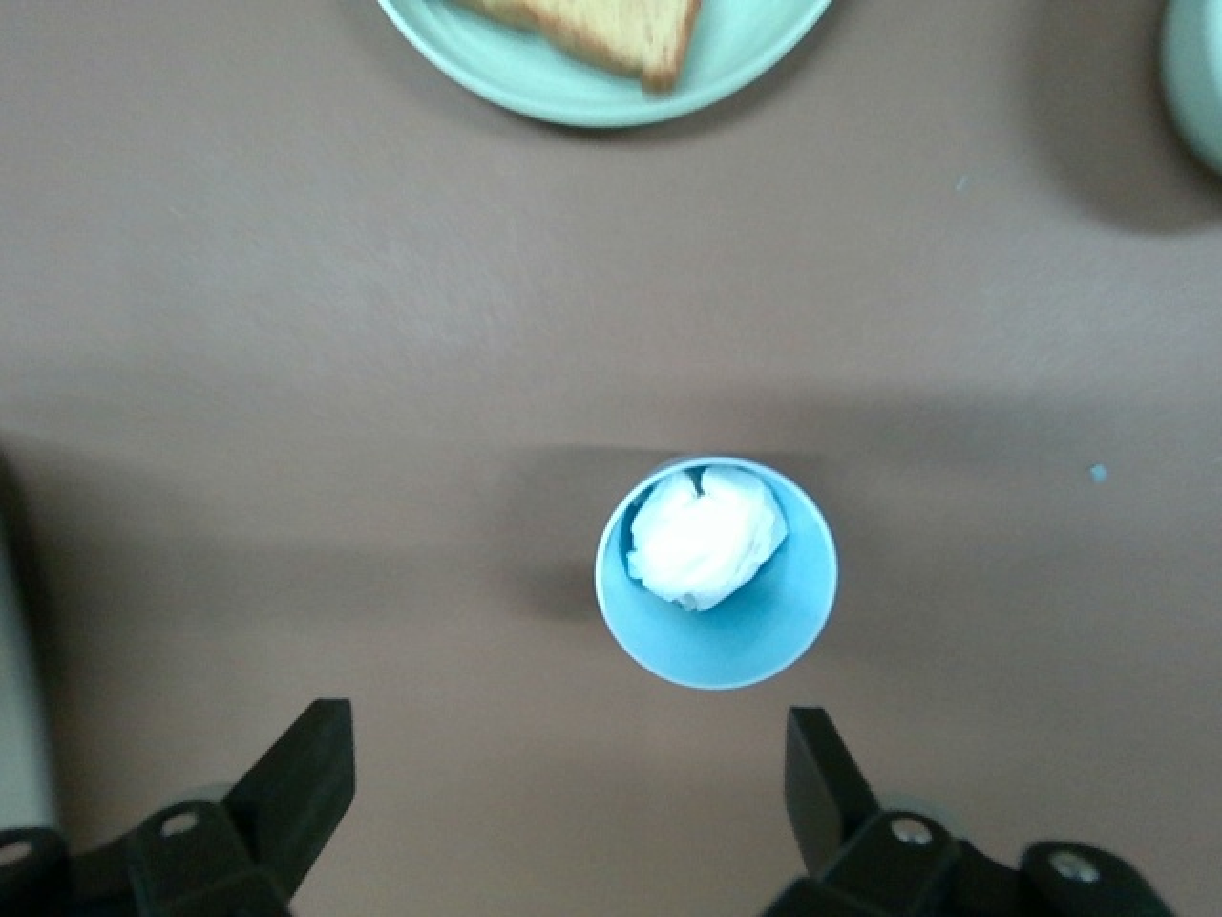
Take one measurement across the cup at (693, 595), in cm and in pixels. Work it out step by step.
Real size ≈ 8.0 cm
Endpoints: (633, 656), (800, 489)
Size in the image = √((800 - 633)² + (656 - 489)²) = 236 px
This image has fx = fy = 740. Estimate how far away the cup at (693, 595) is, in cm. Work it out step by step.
Distance from the camera = focal length × real size / size in the image = 740 × 8.0 / 236 = 25.1 cm
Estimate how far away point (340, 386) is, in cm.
31.2
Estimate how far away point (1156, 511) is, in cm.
31.2
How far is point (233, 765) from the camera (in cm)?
34.2
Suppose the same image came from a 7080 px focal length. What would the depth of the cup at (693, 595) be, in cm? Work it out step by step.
Distance from the camera = focal length × real size / size in the image = 7080 × 8.0 / 236 = 240.0 cm
